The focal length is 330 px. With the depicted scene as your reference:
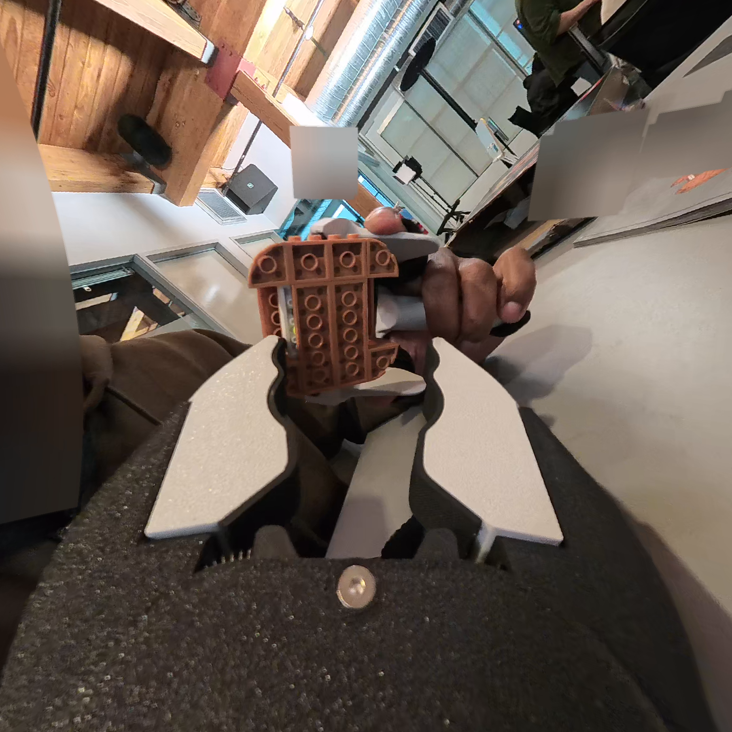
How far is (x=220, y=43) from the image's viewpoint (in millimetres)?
2481

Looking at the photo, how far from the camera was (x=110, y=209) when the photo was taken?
2534 millimetres

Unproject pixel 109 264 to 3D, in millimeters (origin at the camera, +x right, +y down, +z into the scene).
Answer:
(-1817, -716, 2238)

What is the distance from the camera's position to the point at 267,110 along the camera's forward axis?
2635mm

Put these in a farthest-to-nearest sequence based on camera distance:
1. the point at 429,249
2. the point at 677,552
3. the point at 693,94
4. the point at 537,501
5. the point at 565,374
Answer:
the point at 693,94 → the point at 565,374 → the point at 429,249 → the point at 677,552 → the point at 537,501

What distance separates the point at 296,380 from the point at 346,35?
511.9 centimetres

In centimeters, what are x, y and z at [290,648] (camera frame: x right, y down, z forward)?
(-1.0, 3.8, 4.4)

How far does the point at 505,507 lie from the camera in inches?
2.65

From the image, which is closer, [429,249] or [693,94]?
[429,249]

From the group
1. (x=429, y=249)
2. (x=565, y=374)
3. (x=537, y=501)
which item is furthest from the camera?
(x=565, y=374)

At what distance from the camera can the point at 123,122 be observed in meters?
2.608

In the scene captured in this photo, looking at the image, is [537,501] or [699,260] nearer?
[537,501]

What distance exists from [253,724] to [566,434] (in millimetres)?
184

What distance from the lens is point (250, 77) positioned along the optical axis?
2.632 m

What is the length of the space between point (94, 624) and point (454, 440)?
73 millimetres

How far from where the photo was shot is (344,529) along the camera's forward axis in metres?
0.298

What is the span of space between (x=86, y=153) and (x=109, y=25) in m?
0.913

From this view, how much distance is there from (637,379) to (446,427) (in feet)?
0.463

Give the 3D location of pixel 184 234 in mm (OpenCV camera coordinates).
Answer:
(-1702, -1235, 2977)

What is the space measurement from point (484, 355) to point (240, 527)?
221mm

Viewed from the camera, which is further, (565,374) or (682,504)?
(565,374)

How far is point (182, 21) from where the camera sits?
7.106 ft

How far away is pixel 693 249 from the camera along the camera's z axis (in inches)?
7.87
